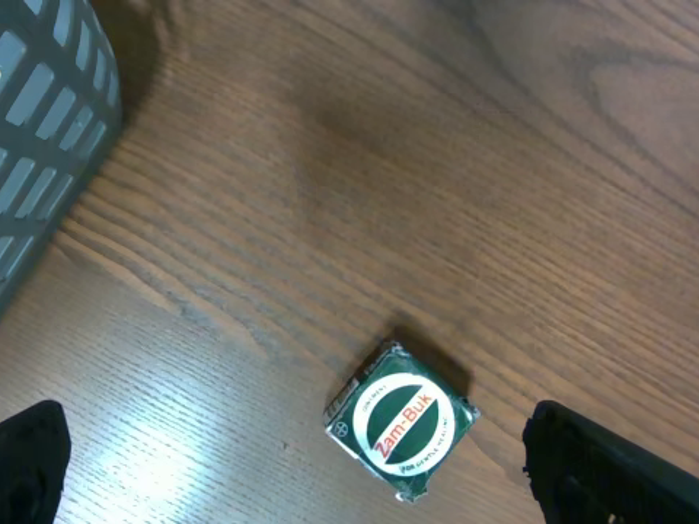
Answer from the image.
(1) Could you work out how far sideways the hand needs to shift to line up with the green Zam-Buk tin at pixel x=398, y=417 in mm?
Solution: right by 58
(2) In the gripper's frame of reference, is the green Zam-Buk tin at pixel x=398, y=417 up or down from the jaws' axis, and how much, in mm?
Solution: down by 119
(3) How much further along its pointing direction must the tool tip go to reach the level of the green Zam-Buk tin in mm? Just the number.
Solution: 126
